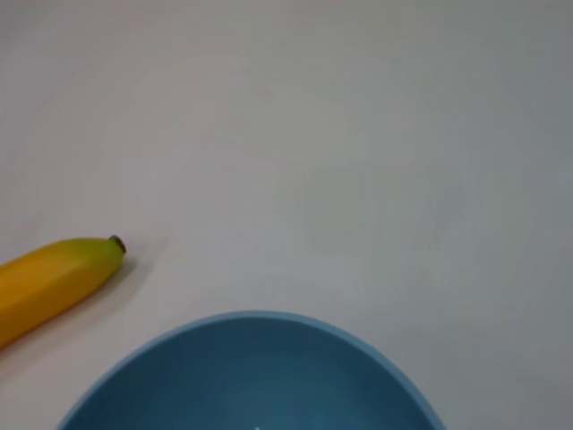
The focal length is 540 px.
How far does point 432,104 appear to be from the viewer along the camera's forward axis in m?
0.357

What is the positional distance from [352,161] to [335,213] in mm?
42

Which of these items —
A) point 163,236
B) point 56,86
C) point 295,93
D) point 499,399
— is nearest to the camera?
point 499,399

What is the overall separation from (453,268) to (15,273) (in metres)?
0.241

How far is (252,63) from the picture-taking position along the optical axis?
43.9cm

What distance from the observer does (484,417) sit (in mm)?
234

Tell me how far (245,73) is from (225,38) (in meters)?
0.061

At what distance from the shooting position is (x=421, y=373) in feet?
0.829

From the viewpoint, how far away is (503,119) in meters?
0.333

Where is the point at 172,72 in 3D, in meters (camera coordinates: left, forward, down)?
(0.102, 0.461, -0.122)

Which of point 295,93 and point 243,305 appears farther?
point 295,93

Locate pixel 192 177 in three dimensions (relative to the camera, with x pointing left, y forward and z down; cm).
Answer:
(6.9, 37.5, -2.7)

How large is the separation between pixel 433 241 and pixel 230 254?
11.8 centimetres

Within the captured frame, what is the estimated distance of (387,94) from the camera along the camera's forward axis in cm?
37.4

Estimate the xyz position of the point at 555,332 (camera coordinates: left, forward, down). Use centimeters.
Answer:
(-11.9, 24.8, 5.3)

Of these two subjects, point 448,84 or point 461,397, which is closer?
point 461,397

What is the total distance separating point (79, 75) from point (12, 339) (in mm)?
264

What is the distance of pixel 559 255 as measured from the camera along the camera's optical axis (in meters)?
0.271

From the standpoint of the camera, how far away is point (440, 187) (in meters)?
0.314

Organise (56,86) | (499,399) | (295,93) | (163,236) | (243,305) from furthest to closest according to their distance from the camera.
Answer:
(56,86) → (295,93) → (163,236) → (243,305) → (499,399)

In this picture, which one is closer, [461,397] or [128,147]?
[461,397]

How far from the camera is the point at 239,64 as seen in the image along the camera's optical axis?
1.453ft

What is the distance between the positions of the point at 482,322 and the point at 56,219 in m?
0.289
